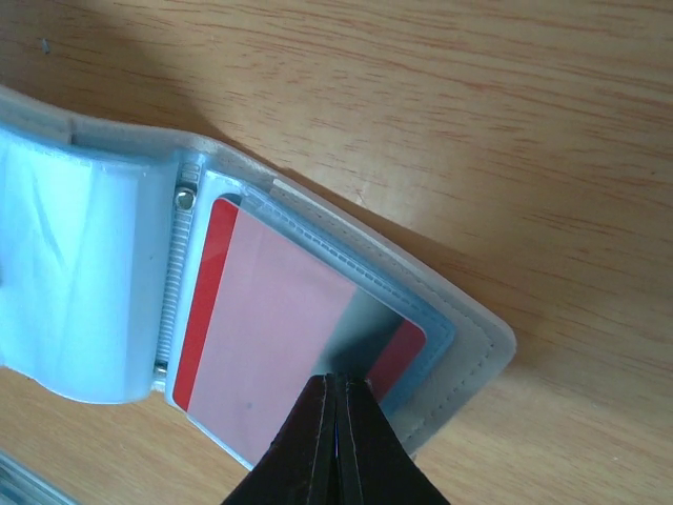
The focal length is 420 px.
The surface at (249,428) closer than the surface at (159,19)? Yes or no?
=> no
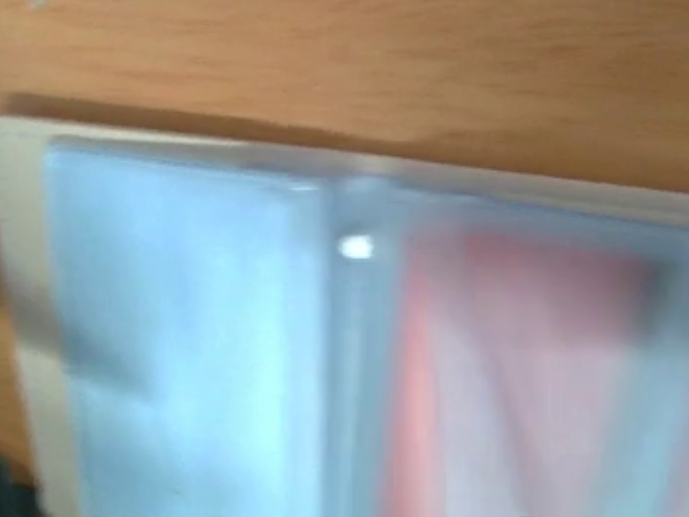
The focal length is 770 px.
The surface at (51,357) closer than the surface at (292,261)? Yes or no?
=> no
